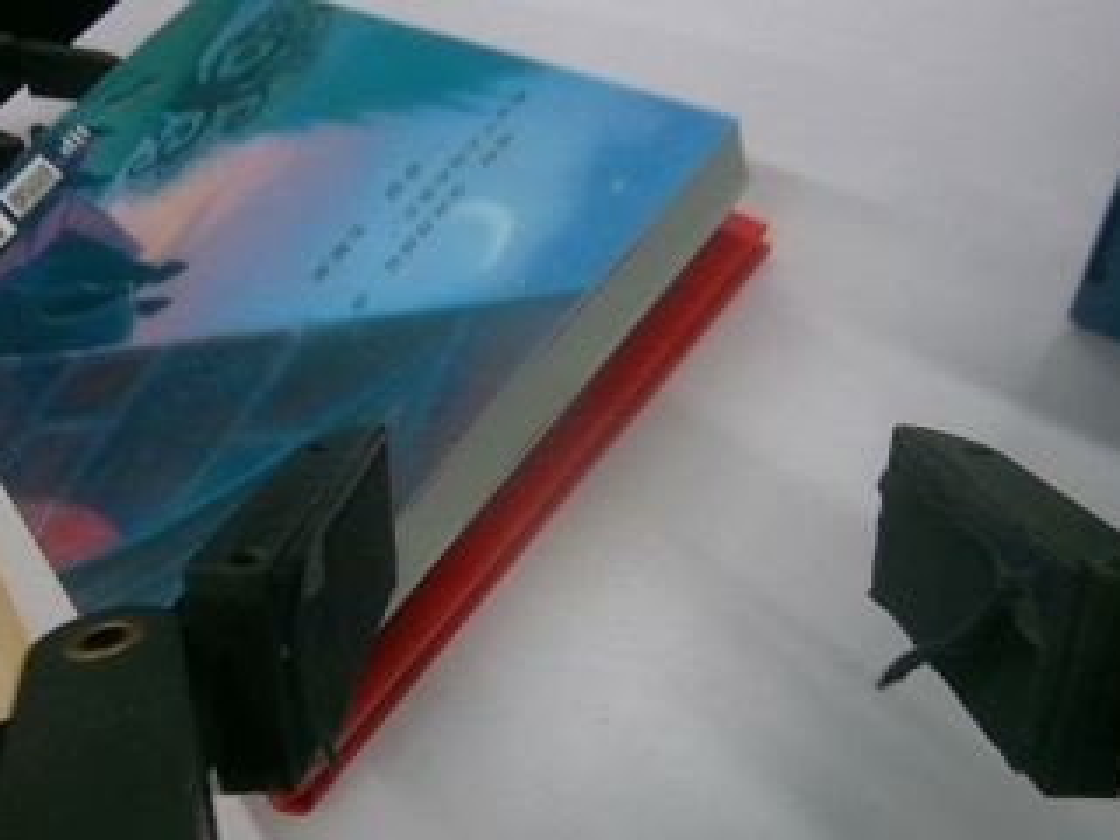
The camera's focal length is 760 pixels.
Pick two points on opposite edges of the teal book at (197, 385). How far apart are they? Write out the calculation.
Physical size ≈ 20.5 cm
Edge pixels: (35, 577), (481, 51)
Size in the image = √((481 - 35)² + (577 - 51)²) = 690 px
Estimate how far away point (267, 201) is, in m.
0.203
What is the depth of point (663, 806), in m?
0.146
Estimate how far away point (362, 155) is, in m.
0.197
